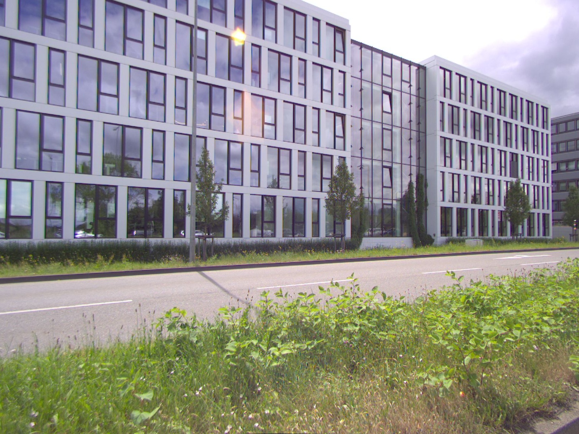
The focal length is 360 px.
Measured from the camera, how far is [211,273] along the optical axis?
9.87 m

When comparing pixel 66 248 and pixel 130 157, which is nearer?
pixel 66 248

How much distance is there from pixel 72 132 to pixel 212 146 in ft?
26.8

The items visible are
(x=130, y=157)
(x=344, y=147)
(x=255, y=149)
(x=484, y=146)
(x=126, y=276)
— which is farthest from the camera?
(x=484, y=146)

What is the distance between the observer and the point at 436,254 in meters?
16.7

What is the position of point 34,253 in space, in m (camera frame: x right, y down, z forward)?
(-12.84, 1.76, 17.75)

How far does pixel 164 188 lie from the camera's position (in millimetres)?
22240

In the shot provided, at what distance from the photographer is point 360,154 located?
3266 cm

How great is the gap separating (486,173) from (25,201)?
4376cm

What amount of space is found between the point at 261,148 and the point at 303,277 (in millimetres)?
17822

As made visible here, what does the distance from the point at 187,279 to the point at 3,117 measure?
1637 centimetres

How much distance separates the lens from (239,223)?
2517cm

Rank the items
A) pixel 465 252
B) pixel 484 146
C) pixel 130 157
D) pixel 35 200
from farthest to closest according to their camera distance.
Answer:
1. pixel 484 146
2. pixel 130 157
3. pixel 35 200
4. pixel 465 252

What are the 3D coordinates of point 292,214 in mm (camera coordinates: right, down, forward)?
(221, -175, 27494)

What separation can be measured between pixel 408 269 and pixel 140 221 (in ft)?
57.4

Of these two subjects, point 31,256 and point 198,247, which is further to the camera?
point 198,247

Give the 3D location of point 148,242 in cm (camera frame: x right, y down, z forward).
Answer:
(-831, 144, 2085)

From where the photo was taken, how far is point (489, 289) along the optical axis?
5.46m

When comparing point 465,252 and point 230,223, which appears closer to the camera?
point 465,252

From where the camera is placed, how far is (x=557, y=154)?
6434 cm

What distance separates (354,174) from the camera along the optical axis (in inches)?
955

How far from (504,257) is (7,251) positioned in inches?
906

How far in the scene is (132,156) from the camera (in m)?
21.3
